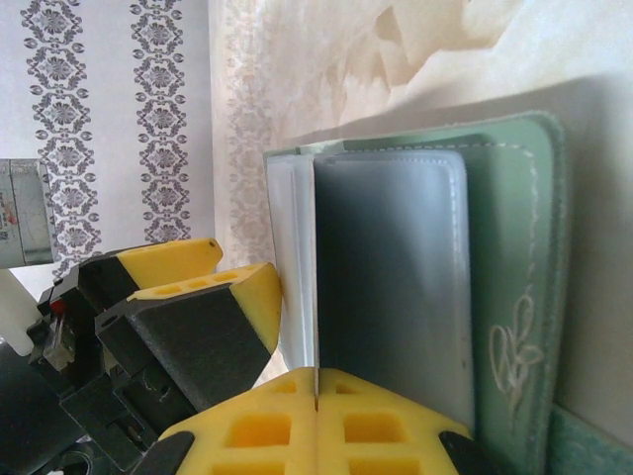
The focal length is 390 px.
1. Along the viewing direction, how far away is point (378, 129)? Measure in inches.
4.1 inches
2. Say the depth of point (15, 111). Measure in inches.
20.7 inches
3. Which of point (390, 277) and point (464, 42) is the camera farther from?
Point (390, 277)
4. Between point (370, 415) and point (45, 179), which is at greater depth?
Point (45, 179)
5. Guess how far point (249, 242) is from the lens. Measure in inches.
12.0 inches
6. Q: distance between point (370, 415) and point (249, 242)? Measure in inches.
9.6 inches
